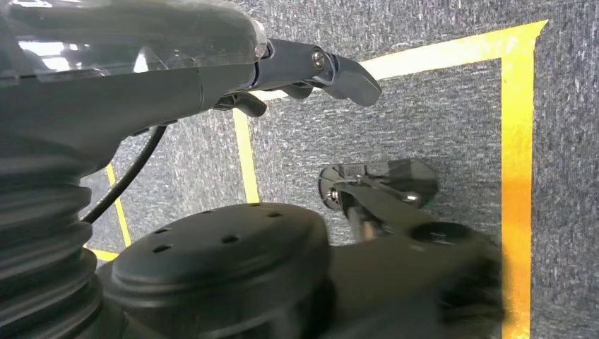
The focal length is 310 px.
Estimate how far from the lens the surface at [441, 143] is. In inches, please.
8.1 in
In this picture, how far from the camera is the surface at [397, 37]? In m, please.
0.205 m
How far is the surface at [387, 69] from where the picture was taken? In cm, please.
21.3 cm
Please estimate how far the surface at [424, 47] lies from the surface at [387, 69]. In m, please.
0.027 m
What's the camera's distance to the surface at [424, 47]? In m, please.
0.198 m
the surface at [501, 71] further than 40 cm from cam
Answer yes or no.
No
